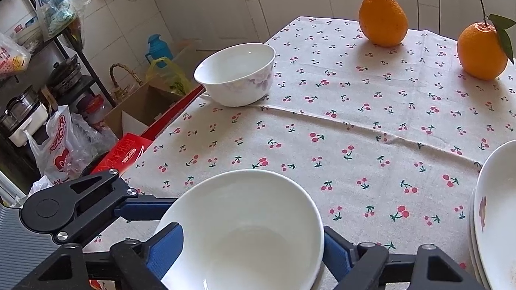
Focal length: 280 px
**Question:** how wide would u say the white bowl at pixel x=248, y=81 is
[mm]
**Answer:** approx. 88 mm

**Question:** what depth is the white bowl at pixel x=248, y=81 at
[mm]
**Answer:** approx. 323 mm

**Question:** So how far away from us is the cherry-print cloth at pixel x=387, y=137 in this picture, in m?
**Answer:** approx. 0.267 m

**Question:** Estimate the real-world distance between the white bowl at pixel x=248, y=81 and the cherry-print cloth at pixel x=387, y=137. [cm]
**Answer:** approx. 17.2 cm

